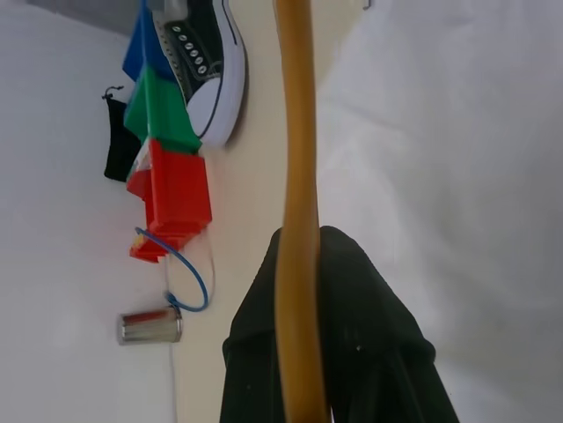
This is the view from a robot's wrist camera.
- Which one is farther, camera-wise: the spot at pixel (513, 324) or the spot at pixel (338, 66)? Reply in plain English.
- Of the two, the spot at pixel (513, 324) and the spot at pixel (338, 66), the farther is the spot at pixel (338, 66).
- Which one is farther, camera-wise: the spot at pixel (303, 231) or the spot at pixel (509, 224)? Reply in plain English.
- Of the two, the spot at pixel (303, 231) and the spot at pixel (509, 224), the farther is the spot at pixel (509, 224).
- Which one is farther, camera-wise: the spot at pixel (383, 61) or the spot at pixel (157, 387)? Reply in plain English.
- Of the two, the spot at pixel (383, 61) and the spot at pixel (157, 387), the farther is the spot at pixel (157, 387).
- If you stretched a string from the spot at pixel (383, 61) straight to the spot at pixel (513, 324), how long would it be? Reply in plain English.
- The spot at pixel (383, 61) and the spot at pixel (513, 324) are 15.5 cm apart.
- What's the depth to the spot at pixel (368, 119)? Reply in plain English.
- From the look of it, the spot at pixel (368, 119) is 21.9 cm from the camera.
